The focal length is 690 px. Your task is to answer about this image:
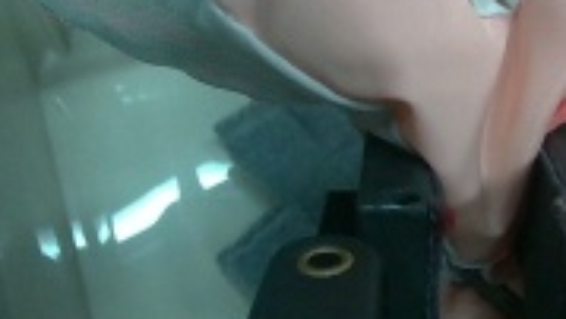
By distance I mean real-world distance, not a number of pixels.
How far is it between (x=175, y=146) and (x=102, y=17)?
0.170m

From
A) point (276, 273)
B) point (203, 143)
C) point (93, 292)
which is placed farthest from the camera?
point (203, 143)

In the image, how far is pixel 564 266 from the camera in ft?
0.235

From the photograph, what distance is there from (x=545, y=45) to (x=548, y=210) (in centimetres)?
1.9

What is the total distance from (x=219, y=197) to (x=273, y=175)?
20 mm

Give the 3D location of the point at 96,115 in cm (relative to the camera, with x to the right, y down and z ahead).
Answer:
(-6.3, -1.6, 25.4)

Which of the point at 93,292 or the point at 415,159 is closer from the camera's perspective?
the point at 415,159

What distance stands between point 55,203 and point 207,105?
2.35 inches

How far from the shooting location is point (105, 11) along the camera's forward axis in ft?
0.269

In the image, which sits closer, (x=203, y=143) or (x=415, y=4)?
(x=415, y=4)

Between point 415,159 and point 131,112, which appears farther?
point 131,112

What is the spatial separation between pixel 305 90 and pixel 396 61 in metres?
0.012

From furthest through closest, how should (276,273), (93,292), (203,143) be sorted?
(203,143), (93,292), (276,273)

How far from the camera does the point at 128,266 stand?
0.235 m

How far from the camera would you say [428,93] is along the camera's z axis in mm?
79

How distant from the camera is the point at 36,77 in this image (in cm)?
25.7

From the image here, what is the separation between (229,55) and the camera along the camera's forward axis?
0.082m

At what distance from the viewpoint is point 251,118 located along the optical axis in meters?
0.252

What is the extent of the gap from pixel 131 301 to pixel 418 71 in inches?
6.86

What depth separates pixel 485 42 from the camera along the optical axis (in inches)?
3.06

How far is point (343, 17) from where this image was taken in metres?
0.075

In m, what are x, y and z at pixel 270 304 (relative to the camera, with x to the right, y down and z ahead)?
(-0.001, 0.013, 0.065)

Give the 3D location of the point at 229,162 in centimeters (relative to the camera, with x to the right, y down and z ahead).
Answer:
(-1.8, 0.1, 24.9)
